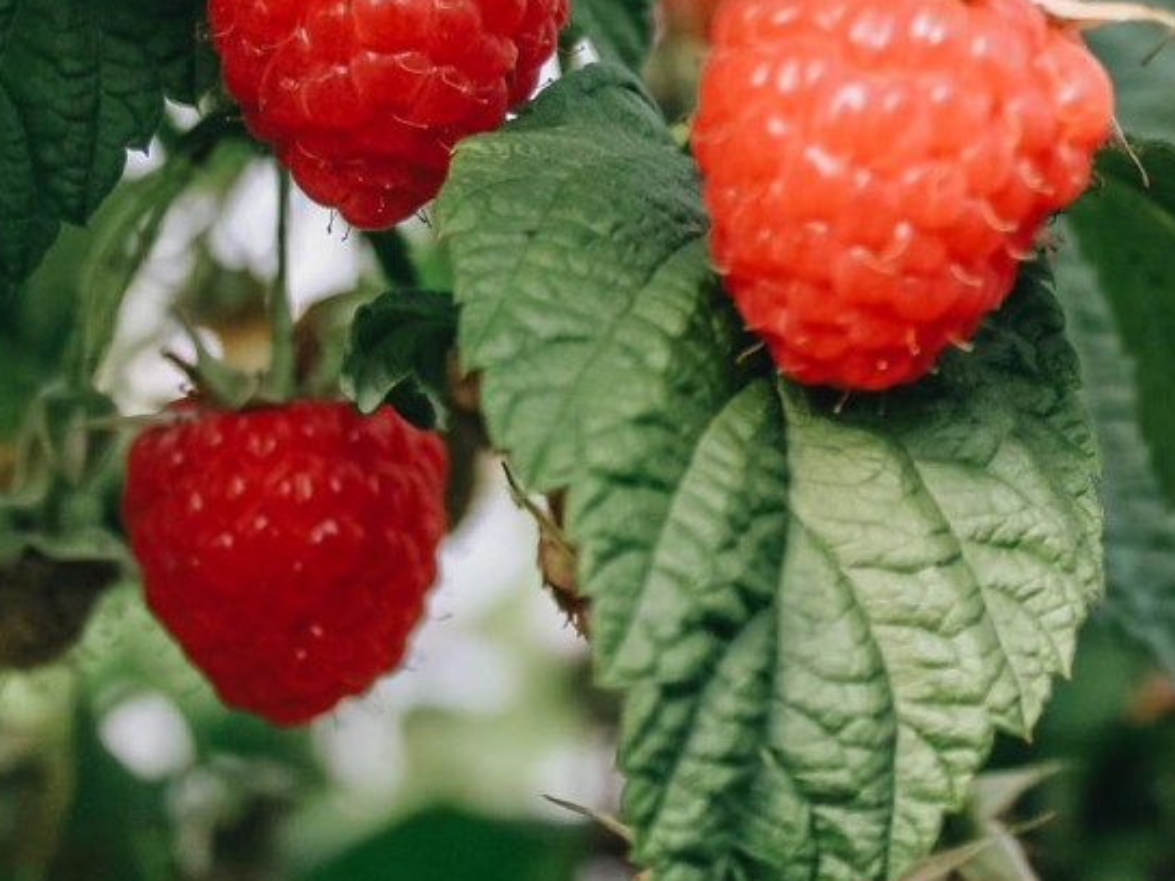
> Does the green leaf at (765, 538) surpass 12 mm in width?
yes
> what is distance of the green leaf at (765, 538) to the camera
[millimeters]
216
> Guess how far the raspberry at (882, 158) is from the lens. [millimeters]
215
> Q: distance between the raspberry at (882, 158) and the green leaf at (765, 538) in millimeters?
21
